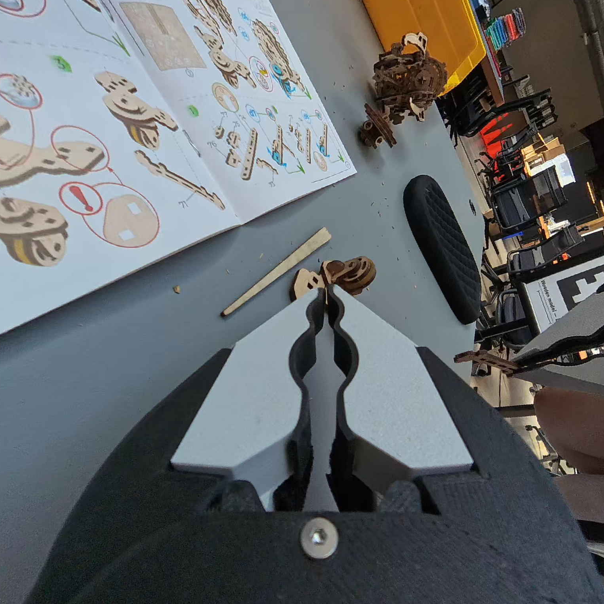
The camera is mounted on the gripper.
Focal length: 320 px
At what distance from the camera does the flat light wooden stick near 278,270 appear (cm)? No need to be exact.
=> Roughly 17 cm.
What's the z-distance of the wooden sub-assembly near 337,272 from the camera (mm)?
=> Its depth is about 188 mm.
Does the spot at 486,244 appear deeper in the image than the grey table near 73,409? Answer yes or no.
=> Yes.
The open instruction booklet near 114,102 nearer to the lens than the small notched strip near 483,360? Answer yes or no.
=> Yes.
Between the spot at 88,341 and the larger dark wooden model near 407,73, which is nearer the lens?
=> It's the spot at 88,341.
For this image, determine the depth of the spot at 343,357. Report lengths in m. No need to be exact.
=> I'd say 0.10 m.
